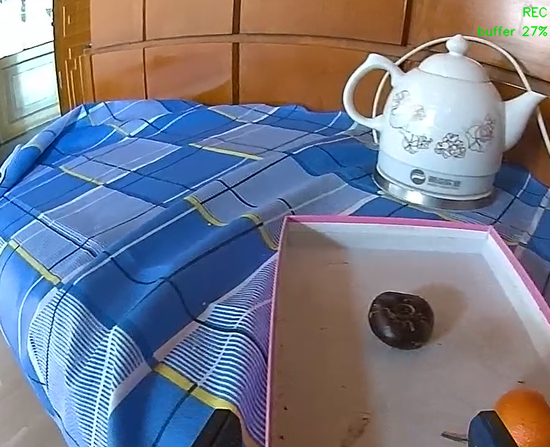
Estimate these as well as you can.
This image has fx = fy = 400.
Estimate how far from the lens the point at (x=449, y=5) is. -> 502 mm
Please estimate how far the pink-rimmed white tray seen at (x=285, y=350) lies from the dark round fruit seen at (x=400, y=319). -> 74 mm
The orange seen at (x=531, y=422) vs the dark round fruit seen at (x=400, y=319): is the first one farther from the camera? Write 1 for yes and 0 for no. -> 0
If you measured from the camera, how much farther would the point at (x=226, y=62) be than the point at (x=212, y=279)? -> 541 mm
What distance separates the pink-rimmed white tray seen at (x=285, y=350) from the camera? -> 240 mm
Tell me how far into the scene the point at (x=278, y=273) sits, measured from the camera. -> 274 mm
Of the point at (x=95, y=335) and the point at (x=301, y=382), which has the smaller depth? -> the point at (x=301, y=382)
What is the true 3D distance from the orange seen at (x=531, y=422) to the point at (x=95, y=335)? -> 279 mm
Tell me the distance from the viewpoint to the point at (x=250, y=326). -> 244 mm
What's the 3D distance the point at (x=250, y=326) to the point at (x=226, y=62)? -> 738 mm
